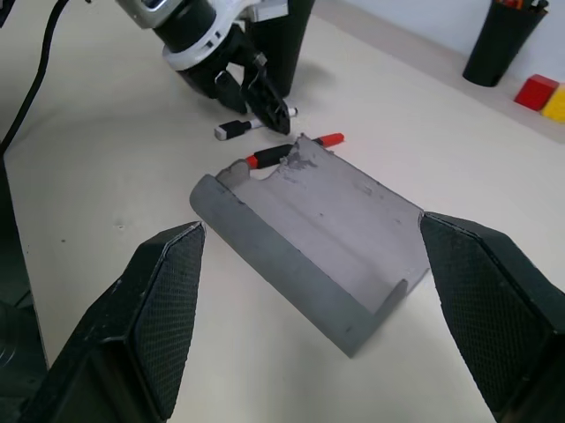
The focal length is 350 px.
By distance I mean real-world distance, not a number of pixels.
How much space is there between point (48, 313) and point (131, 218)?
0.272 feet

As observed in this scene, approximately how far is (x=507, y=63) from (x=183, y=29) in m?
0.542

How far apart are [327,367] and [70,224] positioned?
19.8 centimetres

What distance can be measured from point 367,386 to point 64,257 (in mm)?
203

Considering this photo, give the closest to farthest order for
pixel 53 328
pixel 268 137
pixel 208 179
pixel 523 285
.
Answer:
1. pixel 523 285
2. pixel 53 328
3. pixel 208 179
4. pixel 268 137

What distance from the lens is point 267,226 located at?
8.93 inches

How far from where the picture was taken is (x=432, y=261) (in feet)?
0.309

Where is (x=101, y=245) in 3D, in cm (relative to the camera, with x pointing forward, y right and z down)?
(23.7, -12.2, 2.3)

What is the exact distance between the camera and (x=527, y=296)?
0.199ft

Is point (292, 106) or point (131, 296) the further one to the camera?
point (292, 106)

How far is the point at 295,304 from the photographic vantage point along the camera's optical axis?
0.729 ft

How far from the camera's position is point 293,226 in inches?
10.67

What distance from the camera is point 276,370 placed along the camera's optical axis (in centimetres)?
19.4

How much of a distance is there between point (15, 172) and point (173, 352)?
0.281 meters

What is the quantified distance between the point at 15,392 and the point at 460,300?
0.545 meters

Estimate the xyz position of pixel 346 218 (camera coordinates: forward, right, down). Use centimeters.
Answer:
(28.2, 5.3, 0.5)

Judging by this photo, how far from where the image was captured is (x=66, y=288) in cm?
21.2

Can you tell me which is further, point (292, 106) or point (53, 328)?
point (292, 106)

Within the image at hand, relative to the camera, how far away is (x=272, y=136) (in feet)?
1.205

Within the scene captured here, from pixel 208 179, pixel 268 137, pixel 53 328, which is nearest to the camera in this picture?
pixel 53 328

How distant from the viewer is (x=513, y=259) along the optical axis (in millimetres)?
68

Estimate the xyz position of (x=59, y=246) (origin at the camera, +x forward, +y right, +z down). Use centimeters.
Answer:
(23.2, -14.7, 2.3)

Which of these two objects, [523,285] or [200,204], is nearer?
[523,285]
